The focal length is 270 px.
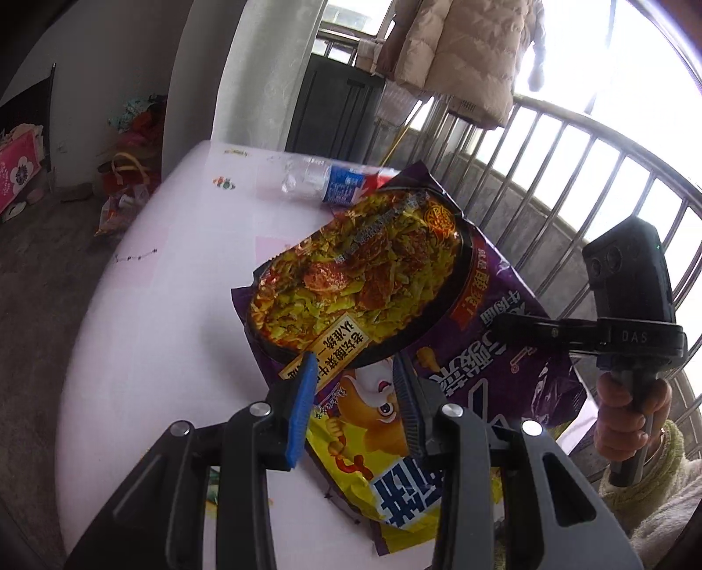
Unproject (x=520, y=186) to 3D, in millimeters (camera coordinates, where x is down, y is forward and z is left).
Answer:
(-483, 953, -749)

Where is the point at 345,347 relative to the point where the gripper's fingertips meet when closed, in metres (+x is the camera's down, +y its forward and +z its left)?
(-0.006, 0.016, 0.003)

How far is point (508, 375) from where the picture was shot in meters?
0.143

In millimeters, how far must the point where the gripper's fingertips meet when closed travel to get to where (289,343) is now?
44

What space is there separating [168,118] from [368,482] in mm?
1134

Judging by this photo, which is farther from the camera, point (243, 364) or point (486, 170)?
point (486, 170)

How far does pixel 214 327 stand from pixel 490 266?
201mm

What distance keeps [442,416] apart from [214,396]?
0.143m

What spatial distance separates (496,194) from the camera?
42.35 inches

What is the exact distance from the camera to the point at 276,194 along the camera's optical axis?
392 millimetres

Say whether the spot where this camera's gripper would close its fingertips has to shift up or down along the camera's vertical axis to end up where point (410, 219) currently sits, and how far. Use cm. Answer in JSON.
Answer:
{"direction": "up", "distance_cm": 8.2}

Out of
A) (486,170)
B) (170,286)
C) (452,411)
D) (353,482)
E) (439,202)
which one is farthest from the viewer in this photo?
(486,170)

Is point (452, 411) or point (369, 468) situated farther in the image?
point (369, 468)

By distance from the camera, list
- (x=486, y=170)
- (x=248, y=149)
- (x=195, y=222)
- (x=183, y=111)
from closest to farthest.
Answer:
(x=195, y=222), (x=248, y=149), (x=183, y=111), (x=486, y=170)

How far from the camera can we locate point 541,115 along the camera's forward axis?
0.750 meters

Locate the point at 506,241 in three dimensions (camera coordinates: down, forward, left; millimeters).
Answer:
(-243, 1069, -707)

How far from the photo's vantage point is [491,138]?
1.068 metres

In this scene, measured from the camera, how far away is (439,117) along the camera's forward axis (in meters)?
1.416

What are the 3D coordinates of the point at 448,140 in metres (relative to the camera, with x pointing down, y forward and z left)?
(-0.943, 1.381, -0.592)

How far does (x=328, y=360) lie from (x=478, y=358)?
88 millimetres

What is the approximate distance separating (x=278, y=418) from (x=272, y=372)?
0.263 feet

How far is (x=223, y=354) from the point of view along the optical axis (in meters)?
0.175

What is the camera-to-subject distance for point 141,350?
14.8 cm

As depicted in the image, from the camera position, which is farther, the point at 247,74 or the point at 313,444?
the point at 247,74

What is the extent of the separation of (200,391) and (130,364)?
5.8 cm

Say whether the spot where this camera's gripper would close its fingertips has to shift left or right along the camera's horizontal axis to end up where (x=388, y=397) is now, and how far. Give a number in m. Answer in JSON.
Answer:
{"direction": "right", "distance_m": 0.021}

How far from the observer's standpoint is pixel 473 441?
62 mm
